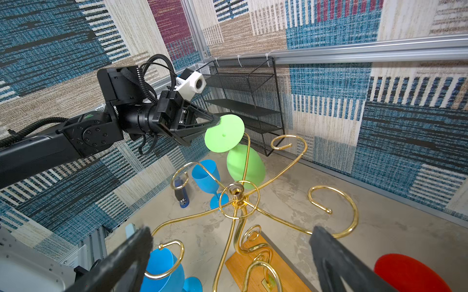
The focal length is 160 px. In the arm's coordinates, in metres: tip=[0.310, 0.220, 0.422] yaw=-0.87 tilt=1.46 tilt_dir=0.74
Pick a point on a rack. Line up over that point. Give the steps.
Rack: pixel (236, 193)
Spot straight below the gripper: below the image
Error right in the image ≈ -0.015 m
Error up in the image ≈ 0.097 m
Image right, in the arm's axes = (cos(yaw), sin(yaw)) = (cos(-0.87), sin(-0.87)) = (0.645, -0.764)
Image up, in the arm's axes = (-sin(yaw), cos(yaw)) = (0.764, 0.645)
Move = error right × image right + error up × image up = -0.015 × (0.645, -0.764) + 0.097 × (0.764, 0.645) = (0.064, 0.074) m
Target = tip + move = (0.310, 0.220) + (0.064, 0.074) = (0.374, 0.294) m
Distance to move = √(0.064² + 0.074²) = 0.098 m
Already lined up (within 0.02 m)? 0.098 ≥ 0.02, so no
